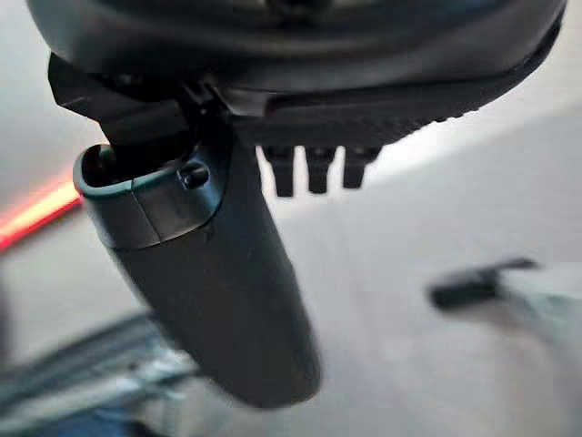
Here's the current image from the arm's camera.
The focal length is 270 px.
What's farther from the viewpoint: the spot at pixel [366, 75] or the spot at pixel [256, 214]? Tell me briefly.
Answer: The spot at pixel [256, 214] lies farther out.
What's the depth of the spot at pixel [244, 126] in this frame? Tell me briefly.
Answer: 66 mm or so.
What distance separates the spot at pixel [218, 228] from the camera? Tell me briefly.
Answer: Looks like 62 mm.
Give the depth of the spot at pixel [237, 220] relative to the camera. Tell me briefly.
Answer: Looks like 66 mm.
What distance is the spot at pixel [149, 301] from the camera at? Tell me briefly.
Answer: Around 68 mm.
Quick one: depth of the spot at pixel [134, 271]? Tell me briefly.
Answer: Its depth is about 63 mm.
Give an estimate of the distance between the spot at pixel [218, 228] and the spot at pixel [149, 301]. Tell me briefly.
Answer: Straight line: 26 mm.
